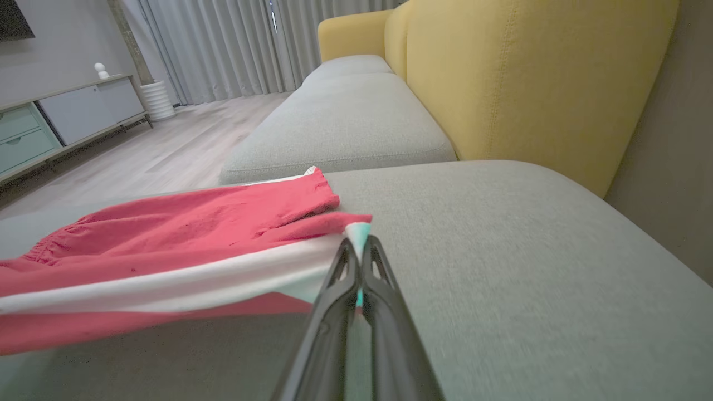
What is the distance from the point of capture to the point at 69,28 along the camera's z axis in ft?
7.073

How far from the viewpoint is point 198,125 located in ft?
8.185

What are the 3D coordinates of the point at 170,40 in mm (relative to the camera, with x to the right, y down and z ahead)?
(-2197, -2148, 3126)

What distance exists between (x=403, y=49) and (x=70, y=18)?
9.578ft

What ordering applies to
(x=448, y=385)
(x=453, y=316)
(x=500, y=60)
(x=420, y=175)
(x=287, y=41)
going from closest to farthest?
(x=448, y=385), (x=453, y=316), (x=420, y=175), (x=500, y=60), (x=287, y=41)

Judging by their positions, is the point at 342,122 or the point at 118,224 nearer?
the point at 118,224

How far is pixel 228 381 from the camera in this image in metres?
0.184

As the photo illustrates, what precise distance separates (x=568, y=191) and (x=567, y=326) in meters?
0.231

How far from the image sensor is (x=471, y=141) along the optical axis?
0.580 meters

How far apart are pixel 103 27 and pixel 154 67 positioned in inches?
24.98

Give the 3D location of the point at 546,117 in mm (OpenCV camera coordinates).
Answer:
(344, -191, 489)

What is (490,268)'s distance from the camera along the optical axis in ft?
0.782

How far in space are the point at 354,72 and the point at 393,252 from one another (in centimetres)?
150.4

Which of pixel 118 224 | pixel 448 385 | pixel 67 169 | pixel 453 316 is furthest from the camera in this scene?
pixel 67 169

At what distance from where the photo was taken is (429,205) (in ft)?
1.070

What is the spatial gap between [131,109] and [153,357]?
3.114 metres

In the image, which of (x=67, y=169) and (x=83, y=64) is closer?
(x=67, y=169)

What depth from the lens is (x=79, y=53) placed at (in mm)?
2254

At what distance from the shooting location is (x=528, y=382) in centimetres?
16.4

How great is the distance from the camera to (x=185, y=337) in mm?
211

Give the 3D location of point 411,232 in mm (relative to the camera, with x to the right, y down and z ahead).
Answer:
(57, 10, 286)

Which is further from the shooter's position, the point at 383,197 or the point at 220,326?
the point at 383,197

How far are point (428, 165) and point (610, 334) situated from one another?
1.073 ft
